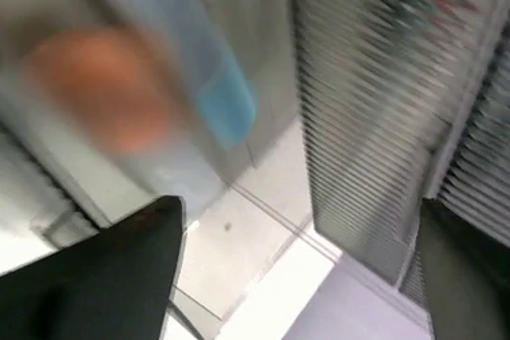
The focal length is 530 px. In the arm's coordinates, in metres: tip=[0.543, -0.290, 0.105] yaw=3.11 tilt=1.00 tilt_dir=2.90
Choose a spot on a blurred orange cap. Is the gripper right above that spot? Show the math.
Blurred orange cap: at (101, 85)
Going straight down, the gripper lands at: (117, 95)
Gap right in the image ≈ -0.002 m
Gap up in the image ≈ 0.007 m
Image right, in the arm's axes = (cos(yaw), sin(yaw)) = (cos(3.11), sin(3.11)) = (-1.000, 0.032)
Image up, in the arm's axes = (-sin(yaw), cos(yaw)) = (-0.032, -1.000)
Move = gap right * image right + gap up * image up = -0.002 * (-1.000, 0.032) + 0.007 * (-0.032, -1.000) = (0.002, -0.007) m
Target = tip + move = (0.543, -0.290) + (0.002, -0.007) = (0.545, -0.297) m
Length of the move = sqrt(0.002^2 + (-0.007)^2) = 0.007 m
Lined up (within 0.02 m)? 0.007 < 0.02, so yes
